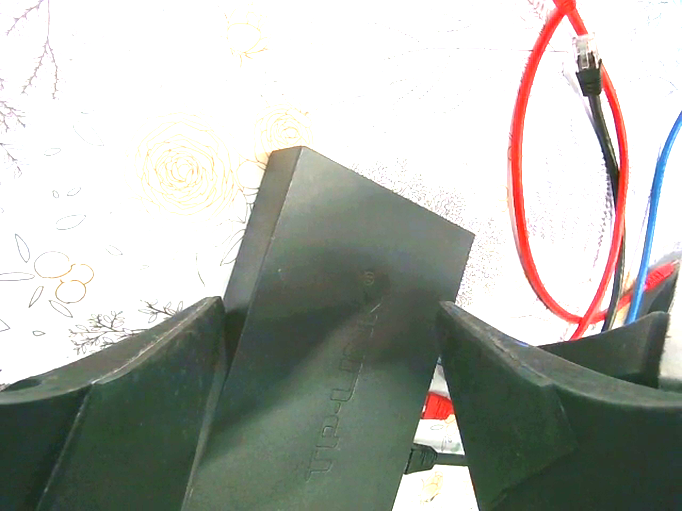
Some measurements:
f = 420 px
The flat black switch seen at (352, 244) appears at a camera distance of 152 mm.
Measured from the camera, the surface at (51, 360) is 131 mm away.
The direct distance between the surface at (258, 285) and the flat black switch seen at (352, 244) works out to 38 mm.
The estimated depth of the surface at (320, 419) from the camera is 154 mm.
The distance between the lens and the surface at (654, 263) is 378 mm.
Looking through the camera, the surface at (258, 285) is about 136 mm away.
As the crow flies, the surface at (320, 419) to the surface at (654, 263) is 379 mm.
